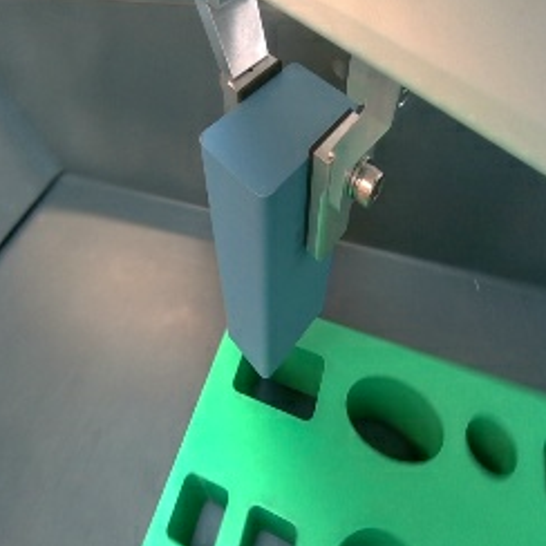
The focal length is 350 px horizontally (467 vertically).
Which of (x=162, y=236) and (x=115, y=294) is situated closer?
(x=115, y=294)

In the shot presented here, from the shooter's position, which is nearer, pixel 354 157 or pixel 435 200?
pixel 354 157

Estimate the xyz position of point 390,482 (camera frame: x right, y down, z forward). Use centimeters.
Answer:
(6.3, 8.4, 18.6)

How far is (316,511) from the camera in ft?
0.593

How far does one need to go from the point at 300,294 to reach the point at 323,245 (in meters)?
0.034

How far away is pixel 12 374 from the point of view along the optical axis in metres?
0.286

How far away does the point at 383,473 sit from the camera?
18.8cm

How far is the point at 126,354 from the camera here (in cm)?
28.9

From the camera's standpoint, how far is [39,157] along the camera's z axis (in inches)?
15.72

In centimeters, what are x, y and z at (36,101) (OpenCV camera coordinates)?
(-25.2, -13.7, 36.9)

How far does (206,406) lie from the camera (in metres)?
0.212

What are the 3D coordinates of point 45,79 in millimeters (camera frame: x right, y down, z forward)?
(-229, -147, 348)

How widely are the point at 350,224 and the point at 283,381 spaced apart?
131mm

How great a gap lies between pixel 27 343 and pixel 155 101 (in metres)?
0.197

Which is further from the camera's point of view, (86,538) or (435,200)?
(435,200)

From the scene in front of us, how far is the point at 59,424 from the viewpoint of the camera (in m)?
0.263

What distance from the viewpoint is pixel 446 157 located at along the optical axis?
0.272m

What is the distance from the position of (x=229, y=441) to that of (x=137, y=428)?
3.76 inches

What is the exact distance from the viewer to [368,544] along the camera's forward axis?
0.191m

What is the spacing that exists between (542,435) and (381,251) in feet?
0.541

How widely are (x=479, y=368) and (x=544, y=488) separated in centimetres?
9.3

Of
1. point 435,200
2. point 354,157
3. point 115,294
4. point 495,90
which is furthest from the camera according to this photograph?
point 115,294

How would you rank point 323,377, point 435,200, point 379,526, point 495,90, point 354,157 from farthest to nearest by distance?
1. point 435,200
2. point 323,377
3. point 379,526
4. point 354,157
5. point 495,90
